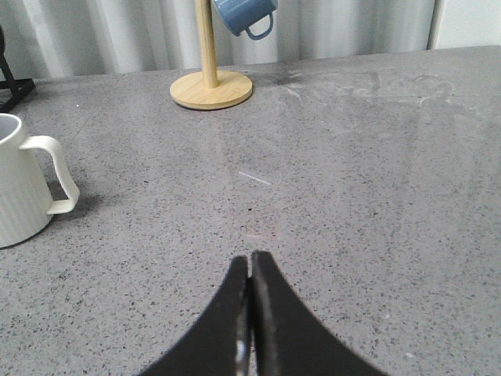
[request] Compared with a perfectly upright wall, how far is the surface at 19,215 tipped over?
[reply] 1°.
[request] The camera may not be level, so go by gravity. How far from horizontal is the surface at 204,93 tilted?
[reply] 2°.
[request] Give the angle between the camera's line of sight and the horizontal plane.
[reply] 37°.
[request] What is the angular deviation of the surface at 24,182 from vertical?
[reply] 3°.
